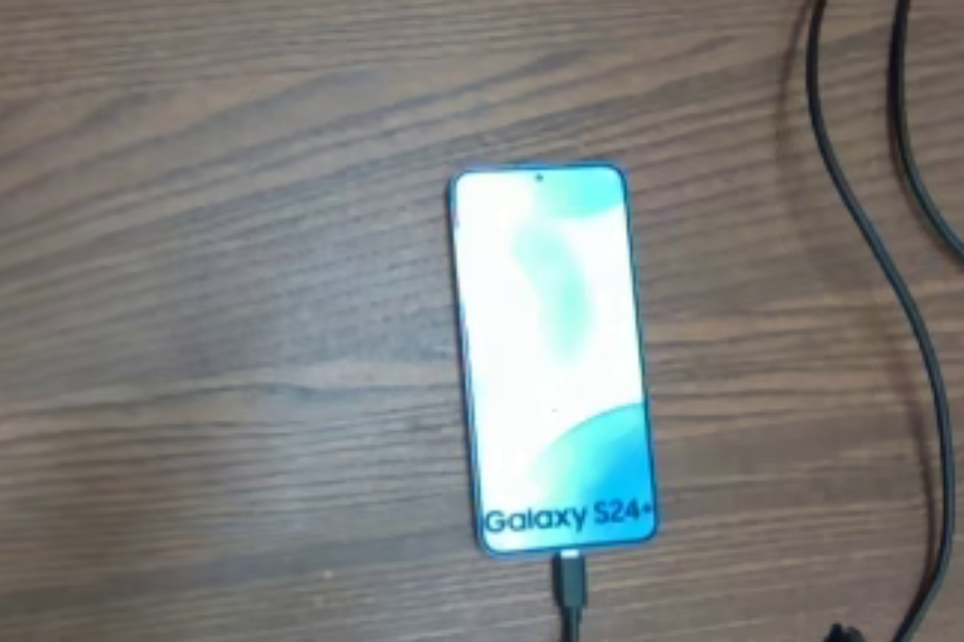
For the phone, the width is 0.075m.
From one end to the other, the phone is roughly 0.157m.
